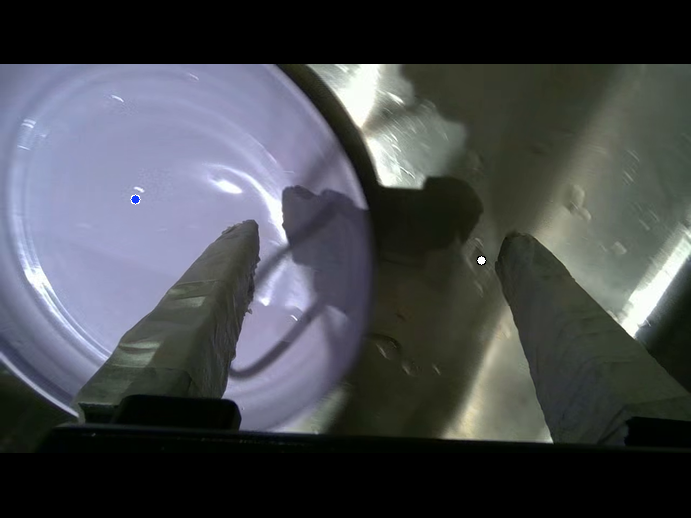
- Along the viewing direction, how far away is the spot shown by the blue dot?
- 168 mm
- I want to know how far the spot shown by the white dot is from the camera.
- 162 mm
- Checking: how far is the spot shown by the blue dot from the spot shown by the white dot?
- 169 mm
